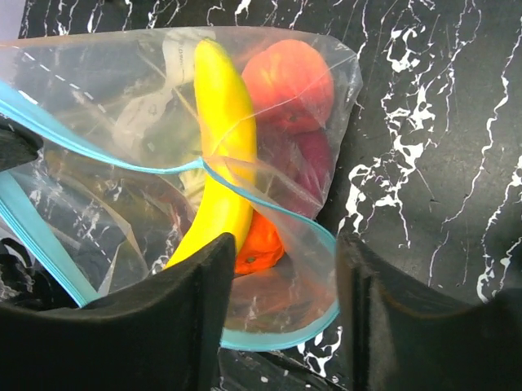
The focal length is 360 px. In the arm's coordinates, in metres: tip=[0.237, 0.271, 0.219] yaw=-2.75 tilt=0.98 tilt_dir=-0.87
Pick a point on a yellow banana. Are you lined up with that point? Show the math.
Yellow banana: at (223, 98)
Spot straight below the gripper: (377, 223)
Gap right in the picture ≈ -0.056 m
Gap up in the picture ≈ 0.077 m
Picture right, in the arm's axes = (cos(yaw), sin(yaw)) = (cos(-2.75), sin(-2.75)) = (-0.924, -0.382)
Picture up, in the arm's axes = (-sin(yaw), cos(yaw)) = (0.382, -0.924)
Move = gap right × picture right + gap up × picture up = -0.056 × (-0.924, -0.382) + 0.077 × (0.382, -0.924) = (0.081, -0.050) m
New position = tip + move = (0.237, 0.271) + (0.081, -0.050) = (0.318, 0.221) m
Distance to move = √(0.081² + (-0.050)²) = 0.095 m
Lined up (within 0.02 m)? 0.095 ≥ 0.02, so no
